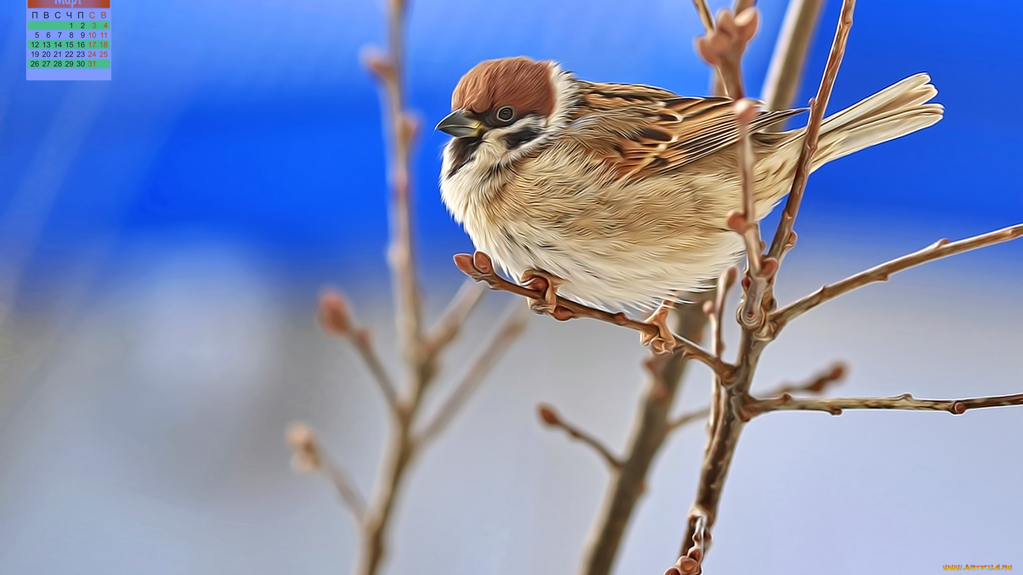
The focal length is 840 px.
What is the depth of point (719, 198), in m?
0.200
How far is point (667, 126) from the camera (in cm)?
21.3
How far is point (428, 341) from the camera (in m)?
0.273
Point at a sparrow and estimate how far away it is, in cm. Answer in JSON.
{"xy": [625, 175], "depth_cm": 20.4}
